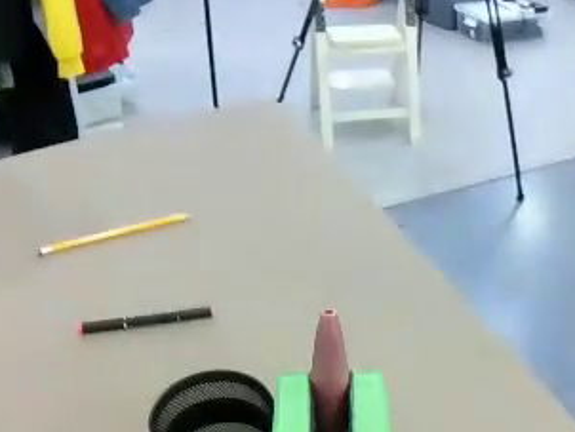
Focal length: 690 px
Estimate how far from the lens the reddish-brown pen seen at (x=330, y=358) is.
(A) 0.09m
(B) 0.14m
B
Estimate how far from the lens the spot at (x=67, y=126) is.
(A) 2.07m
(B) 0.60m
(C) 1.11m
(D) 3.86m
A
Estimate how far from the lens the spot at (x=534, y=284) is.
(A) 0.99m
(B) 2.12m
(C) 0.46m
B
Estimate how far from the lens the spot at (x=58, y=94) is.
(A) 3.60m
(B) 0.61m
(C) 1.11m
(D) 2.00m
D
